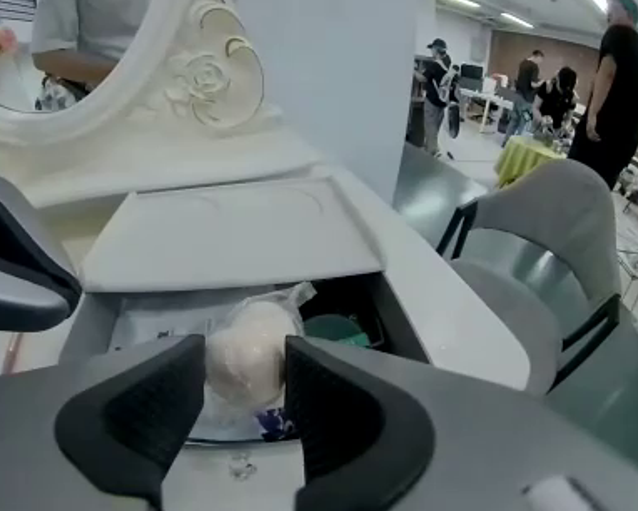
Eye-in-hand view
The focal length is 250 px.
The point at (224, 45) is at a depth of 264 millimeters.
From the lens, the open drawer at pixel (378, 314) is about 217 millimeters away.
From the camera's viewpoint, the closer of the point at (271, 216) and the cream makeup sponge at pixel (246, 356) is the cream makeup sponge at pixel (246, 356).
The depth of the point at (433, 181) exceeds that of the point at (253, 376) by 2460 millimeters.
